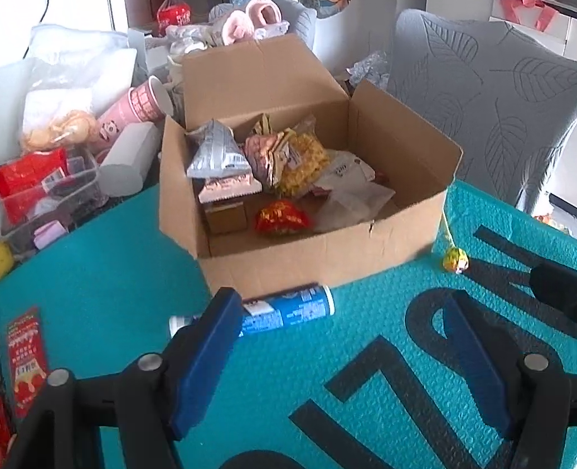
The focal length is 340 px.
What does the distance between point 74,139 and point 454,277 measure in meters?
0.607

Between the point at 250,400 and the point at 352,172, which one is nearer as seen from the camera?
the point at 250,400

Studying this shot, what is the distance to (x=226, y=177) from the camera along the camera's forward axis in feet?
1.199

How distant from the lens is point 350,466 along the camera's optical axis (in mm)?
211

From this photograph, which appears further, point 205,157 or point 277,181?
point 277,181

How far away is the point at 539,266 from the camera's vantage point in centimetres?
10.8

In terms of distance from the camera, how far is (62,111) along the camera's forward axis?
47.3 centimetres

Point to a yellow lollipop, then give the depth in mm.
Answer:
(454, 259), 315 mm

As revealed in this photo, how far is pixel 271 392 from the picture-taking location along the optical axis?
0.264m

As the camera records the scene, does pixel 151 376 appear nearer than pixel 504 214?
Yes

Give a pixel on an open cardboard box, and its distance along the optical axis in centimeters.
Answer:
(319,255), 28.4 centimeters

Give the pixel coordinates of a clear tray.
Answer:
[40,188]

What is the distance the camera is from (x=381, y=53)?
186.7 centimetres

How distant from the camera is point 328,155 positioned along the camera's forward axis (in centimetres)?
41.1

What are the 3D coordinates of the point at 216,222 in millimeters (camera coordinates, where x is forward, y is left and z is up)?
(380, 82, 13)

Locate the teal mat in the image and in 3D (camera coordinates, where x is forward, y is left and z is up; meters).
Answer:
(386,388), at (0.254, -0.075, -0.129)

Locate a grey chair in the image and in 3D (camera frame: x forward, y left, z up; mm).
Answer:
(491, 115), at (520, -371, 215)

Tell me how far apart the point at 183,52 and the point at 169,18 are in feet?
0.961

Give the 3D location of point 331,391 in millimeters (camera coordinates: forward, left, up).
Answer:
(258, -32, -129)

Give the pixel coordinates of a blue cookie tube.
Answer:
[285,313]

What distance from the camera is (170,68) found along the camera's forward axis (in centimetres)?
58.4

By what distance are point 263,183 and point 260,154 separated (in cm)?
3.5
